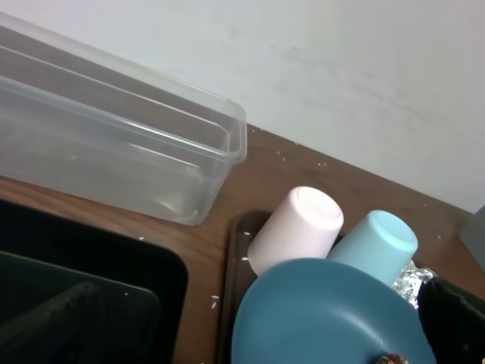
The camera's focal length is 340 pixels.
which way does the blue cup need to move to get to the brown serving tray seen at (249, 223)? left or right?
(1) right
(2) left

(2)

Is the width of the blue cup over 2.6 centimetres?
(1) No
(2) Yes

(2)

